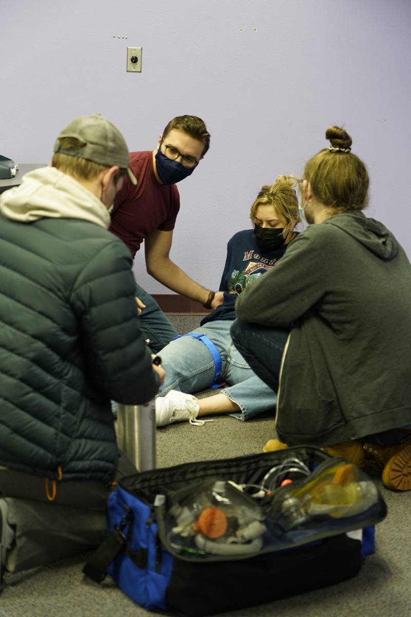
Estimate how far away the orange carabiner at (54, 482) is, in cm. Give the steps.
Edge pixels: (60, 466), (48, 500)
Physical size ≈ 7.5 cm
Apparent size = √((60 − 48)² + (500 − 466)²) = 36 px
Focal length ≈ 700 px
Distance from the camera = focal length × physical size ÷ apparent size = 700 × 7.5 ÷ 36 = 145.8 cm
